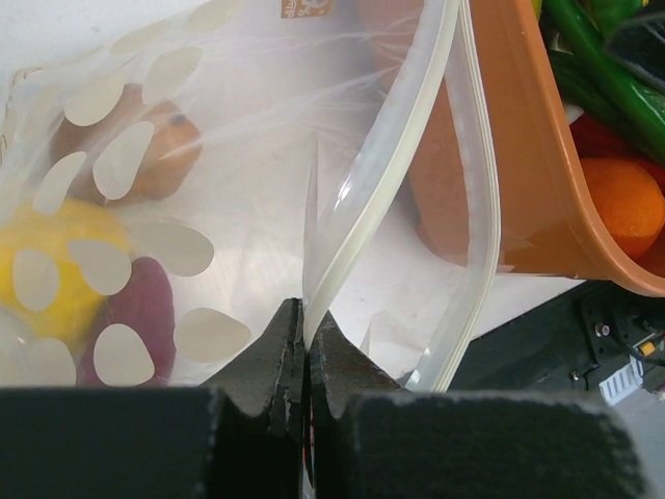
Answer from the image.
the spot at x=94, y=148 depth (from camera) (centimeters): 28
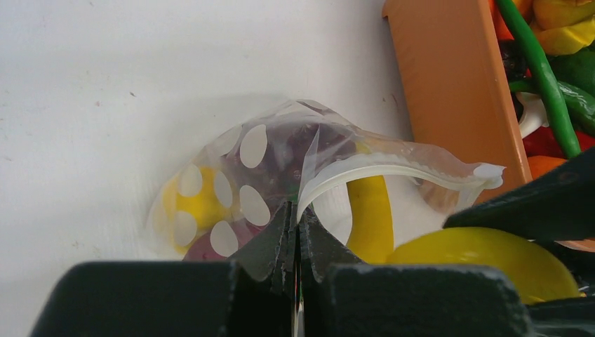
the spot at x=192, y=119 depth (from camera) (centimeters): 34
